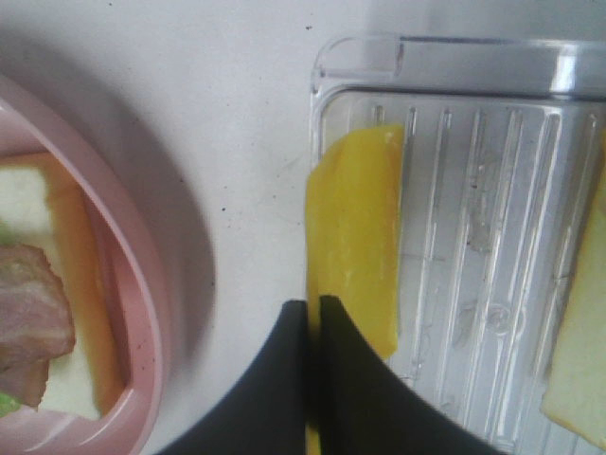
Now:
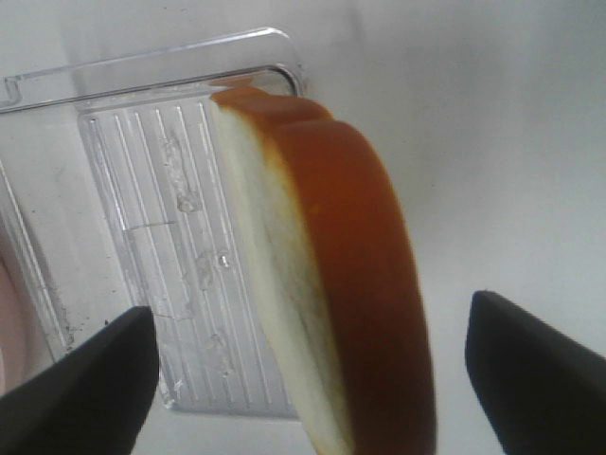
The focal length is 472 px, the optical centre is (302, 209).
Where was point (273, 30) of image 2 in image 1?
out of view
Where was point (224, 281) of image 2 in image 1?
[485, 342]
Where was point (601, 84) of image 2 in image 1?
out of view
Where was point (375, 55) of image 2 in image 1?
out of view
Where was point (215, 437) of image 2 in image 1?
out of view
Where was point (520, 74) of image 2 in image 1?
out of view
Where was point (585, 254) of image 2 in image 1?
out of view
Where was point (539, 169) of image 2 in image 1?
out of view
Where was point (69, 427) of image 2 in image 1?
on the gripper
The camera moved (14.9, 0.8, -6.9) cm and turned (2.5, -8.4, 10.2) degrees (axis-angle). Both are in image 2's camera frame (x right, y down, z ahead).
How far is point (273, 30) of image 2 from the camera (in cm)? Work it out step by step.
Match in image 1: out of view, so can't triangulate
Depth ≈ 19.9 cm
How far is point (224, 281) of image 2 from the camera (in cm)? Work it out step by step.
Match in image 1: (485, 342)
Lens distortion: small
With the camera's turn undone = (485, 342) rotated by (-2.5, 8.4, -10.2) degrees = (598, 331)
Disparity in x = 598 - 224 = 374 px
Pixels from centre = 598 - 302 = 296 px
Depth = (focal length · move right - pixels from centre · move ahead) / disparity = (472 · 14.9 - 296 · (-6.9)) / 374 = (7032.8 - (-2042.4)) / 374 = 9075.2 / 374 = 24.3 cm
